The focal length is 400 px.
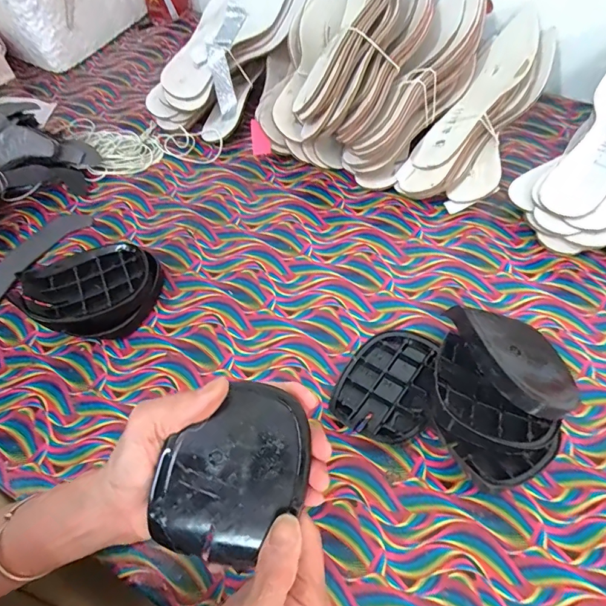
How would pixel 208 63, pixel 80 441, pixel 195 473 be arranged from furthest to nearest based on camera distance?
pixel 208 63 > pixel 80 441 > pixel 195 473

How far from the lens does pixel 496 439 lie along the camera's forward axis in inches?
12.49

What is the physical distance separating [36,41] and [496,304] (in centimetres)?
84.3

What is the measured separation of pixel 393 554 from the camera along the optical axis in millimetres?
309

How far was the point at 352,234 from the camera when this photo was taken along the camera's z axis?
1.598ft

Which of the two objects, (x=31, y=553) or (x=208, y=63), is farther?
(x=208, y=63)

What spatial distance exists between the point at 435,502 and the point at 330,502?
8.6 centimetres

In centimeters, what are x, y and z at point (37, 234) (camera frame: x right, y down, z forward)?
(-33.1, -8.4, 49.4)

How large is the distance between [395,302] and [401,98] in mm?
235

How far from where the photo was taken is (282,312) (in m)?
0.431

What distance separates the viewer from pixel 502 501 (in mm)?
330

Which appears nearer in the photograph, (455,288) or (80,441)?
(80,441)

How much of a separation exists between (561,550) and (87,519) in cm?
35.3

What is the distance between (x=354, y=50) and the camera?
48.5 cm

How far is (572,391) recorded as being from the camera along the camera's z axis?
13.16 inches

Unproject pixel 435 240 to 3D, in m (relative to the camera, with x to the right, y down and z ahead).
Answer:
(0.152, -0.070, 0.480)

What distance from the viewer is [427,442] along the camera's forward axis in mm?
353

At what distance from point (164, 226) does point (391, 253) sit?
27.8 centimetres

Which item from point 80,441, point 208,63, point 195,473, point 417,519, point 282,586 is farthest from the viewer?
point 208,63

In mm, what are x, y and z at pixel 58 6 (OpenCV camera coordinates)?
(-402, -484, 682)

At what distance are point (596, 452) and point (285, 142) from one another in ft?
1.525

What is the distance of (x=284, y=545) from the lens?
8.66 inches

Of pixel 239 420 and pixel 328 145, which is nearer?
pixel 239 420
